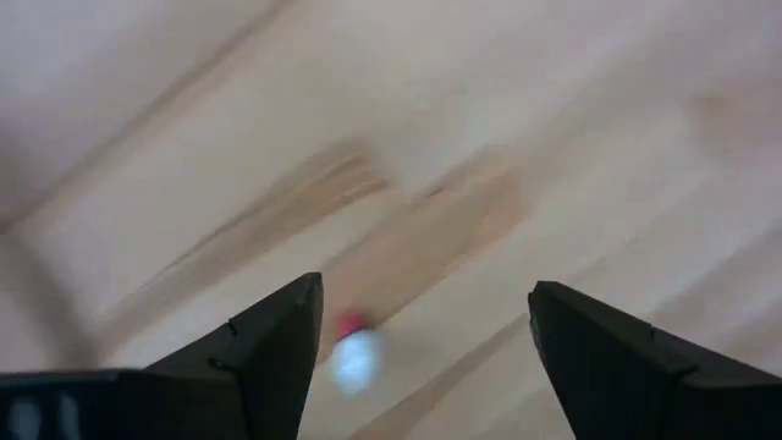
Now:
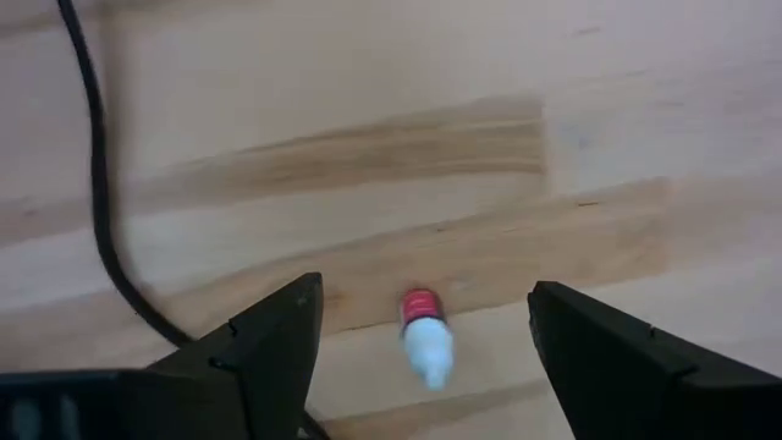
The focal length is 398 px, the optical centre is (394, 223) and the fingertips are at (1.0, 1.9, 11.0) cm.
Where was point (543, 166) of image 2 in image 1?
[386, 180]
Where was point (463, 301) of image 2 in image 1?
[389, 306]
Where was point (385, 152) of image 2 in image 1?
[269, 222]
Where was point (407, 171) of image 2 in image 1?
[291, 229]
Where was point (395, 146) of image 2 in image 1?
[273, 215]
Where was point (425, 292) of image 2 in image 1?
[349, 314]
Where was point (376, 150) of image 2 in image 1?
[261, 224]
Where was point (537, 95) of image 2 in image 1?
[352, 132]
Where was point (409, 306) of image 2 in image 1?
[338, 330]
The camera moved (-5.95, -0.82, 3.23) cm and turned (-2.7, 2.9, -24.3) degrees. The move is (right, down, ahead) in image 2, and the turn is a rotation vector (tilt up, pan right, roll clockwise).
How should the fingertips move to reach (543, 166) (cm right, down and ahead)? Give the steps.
In image 1: (386, 180)
Lens distortion: small
With the camera's turn undone = (386, 180) rotated by (2.7, -2.9, 24.3) degrees = (389, 158)
Parallax in x = 389 − 543 = -154 px
Pixels from centre = 389 − 394 = -5 px
Depth = (focal length × move right − pixels from centre × move ahead) ÷ parallax = (398 × (-5.95) − (-5) × 3.23) ÷ (-154) = (-2368.1 − (-16.15)) ÷ (-154) = -2351.95 ÷ (-154) = 15.3 cm
Right of the camera = (x − centre x) × depth ÷ focal length = (543 − 394) × 15.3 ÷ 398 = 5.7 cm
Down from the camera = (y − centre y) × depth ÷ focal length = (166 − 223) × 15.3 ÷ 398 = -2.2 cm
Offset = (right, down, depth) − fingertips = (5.7, -2.2, 15.3) − (1.0, 1.9, 11.0) = (4.7, -4.1, 4.3) cm
Between the fingers? no
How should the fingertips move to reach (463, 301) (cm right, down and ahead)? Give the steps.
In image 1: (389, 306)
Lens distortion: small
With the camera's turn undone = (389, 306) rotated by (2.7, -2.9, 24.3) degrees = (340, 274)
Parallax in x = 340 − 463 = -123 px
Pixels from centre = 340 − 394 = -54 px
Depth = (focal length × move right − pixels from centre × move ahead) ÷ parallax = (398 × (-5.95) − (-54) × 3.23) ÷ (-123) = (-2368.1 − (-174.42)) ÷ (-123) = -2193.68 ÷ (-123) = 17.8 cm
Right of the camera = (x − centre x) × depth ÷ focal length = (463 − 394) × 17.8 ÷ 398 = 3.1 cm
Down from the camera = (y − centre y) × depth ÷ focal length = (301 − 223) × 17.8 ÷ 398 = 3.5 cm
Offset = (right, down, depth) − fingertips = (3.1, 3.5, 17.8) − (1.0, 1.9, 11.0) = (2.1, 1.6, 6.8) cm
Between the fingers? no
